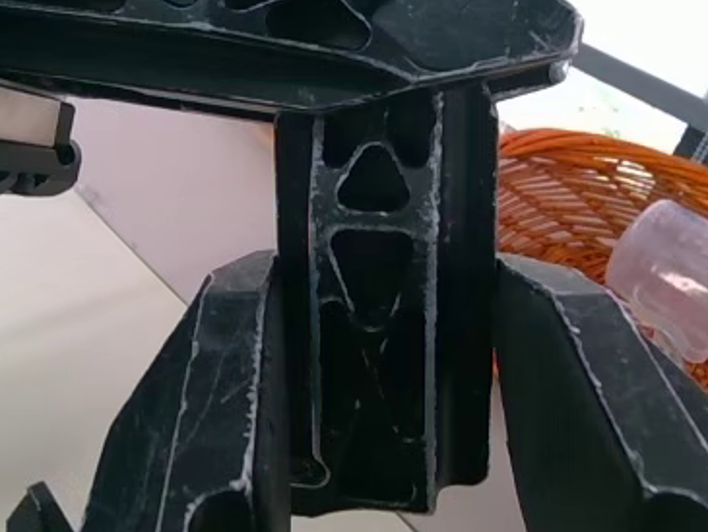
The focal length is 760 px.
Looking at this photo, what's the depth of the spot at pixel (610, 453)? Use a full sentence.
=> In camera coordinates, the spot at pixel (610, 453) has a depth of 6 cm.
distance camera the spot at pixel (553, 332)
Use a full sentence.
=> The scene depth at the spot at pixel (553, 332) is 8 cm.
Tell me how far into the scene the spot at pixel (258, 381) sits, measured from the camera. Use a full sentence.
=> The z-distance from the camera to the spot at pixel (258, 381) is 7 cm.
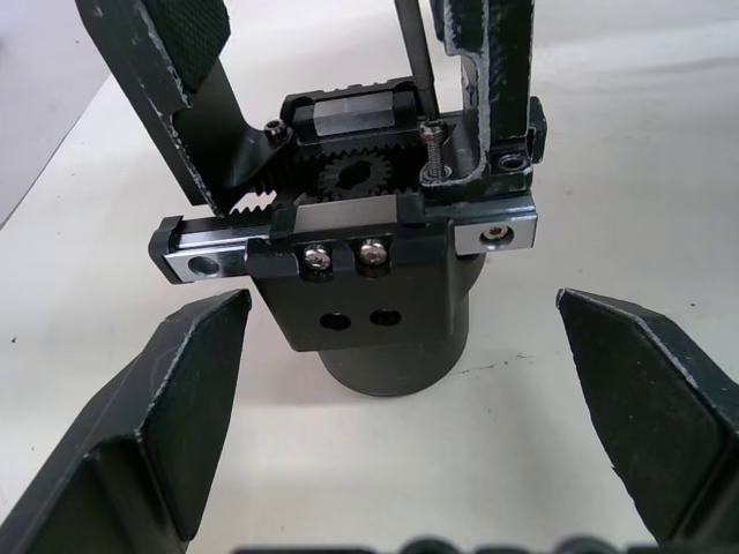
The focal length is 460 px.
Looking at this photo, what's the depth of the spot at pixel (368, 240)? Use a full sentence.
=> In camera coordinates, the spot at pixel (368, 240) has a depth of 8 cm.
distance camera the spot at pixel (641, 502)
Use a full sentence.
=> The scene depth at the spot at pixel (641, 502) is 7 cm.
Tell me how far into the scene the spot at pixel (381, 193) sits, measured from the camera. Use a full sentence.
=> The z-distance from the camera to the spot at pixel (381, 193) is 9 cm.
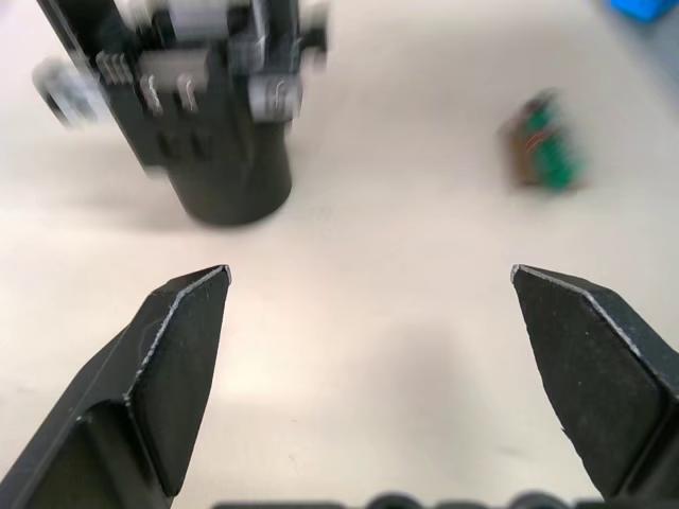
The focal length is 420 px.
Looking at this photo, what's the depth of the spot at pixel (126, 343)? Use a full sentence.
=> In camera coordinates, the spot at pixel (126, 343) has a depth of 7 cm.
distance camera the spot at pixel (572, 368)
Use a full sentence.
=> The scene depth at the spot at pixel (572, 368) is 8 cm.
Tell me how far into the scene the spot at pixel (82, 16) sits, measured from the camera. Use a full sentence.
=> The z-distance from the camera to the spot at pixel (82, 16) is 11 cm.
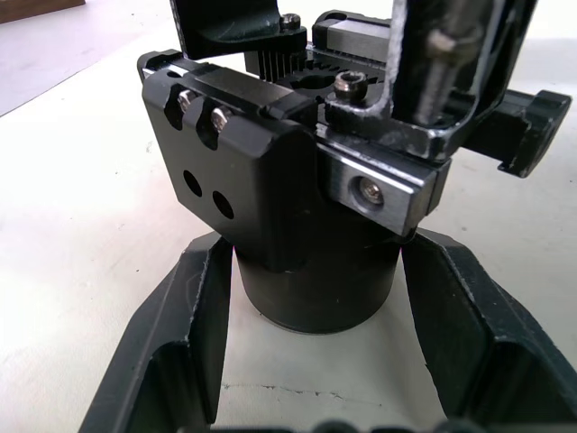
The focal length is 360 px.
Looking at this photo, what's the depth of the spot at pixel (189, 78)? Use a full sentence.
=> In camera coordinates, the spot at pixel (189, 78) has a depth of 7 cm.
distance camera the spot at pixel (248, 267)
Use a full sentence.
=> The scene depth at the spot at pixel (248, 267) is 9 cm.
Tell me how far into the scene the spot at pixel (39, 419) sits, measured from the camera. Use a full sentence.
=> The z-distance from the camera to the spot at pixel (39, 419) is 9 cm.
